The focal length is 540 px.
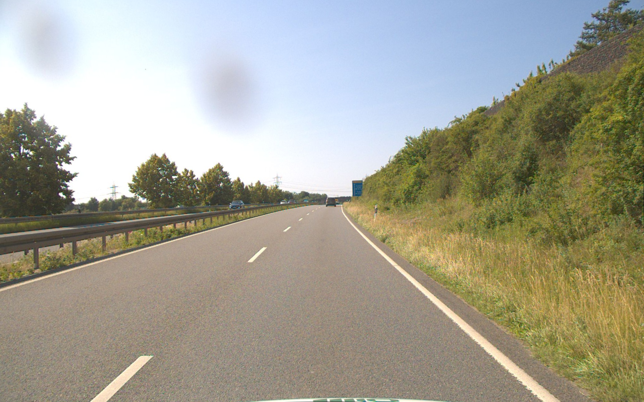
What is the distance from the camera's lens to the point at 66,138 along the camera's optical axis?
132 ft

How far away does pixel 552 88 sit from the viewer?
2131cm

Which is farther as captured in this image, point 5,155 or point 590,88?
point 5,155

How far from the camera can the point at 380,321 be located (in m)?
6.92

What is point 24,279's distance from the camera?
1042 cm

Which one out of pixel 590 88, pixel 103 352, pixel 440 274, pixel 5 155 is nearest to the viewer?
pixel 103 352

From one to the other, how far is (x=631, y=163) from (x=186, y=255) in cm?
1126

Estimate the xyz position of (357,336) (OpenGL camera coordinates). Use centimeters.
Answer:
(35, -153, -623)

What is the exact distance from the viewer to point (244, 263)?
12917mm

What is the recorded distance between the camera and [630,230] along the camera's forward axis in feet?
36.2

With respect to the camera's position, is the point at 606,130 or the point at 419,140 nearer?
the point at 606,130

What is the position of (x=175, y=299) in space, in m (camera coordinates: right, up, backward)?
(-2.31, -1.47, -8.25)

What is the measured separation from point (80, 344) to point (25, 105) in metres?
39.5

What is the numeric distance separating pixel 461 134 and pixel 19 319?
2884cm

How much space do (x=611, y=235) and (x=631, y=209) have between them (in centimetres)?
107

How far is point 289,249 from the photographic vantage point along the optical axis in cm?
1670

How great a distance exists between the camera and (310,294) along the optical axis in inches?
348

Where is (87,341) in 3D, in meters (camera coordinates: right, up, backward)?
(-2.57, -1.47, -5.82)

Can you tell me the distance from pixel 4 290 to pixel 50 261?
323 centimetres

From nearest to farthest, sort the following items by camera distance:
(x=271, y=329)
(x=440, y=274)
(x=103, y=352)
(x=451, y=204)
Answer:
(x=103, y=352) < (x=271, y=329) < (x=440, y=274) < (x=451, y=204)

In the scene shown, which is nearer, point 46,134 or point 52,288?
point 52,288

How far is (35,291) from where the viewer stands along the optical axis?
30.1ft

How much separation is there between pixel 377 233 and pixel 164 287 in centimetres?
1378
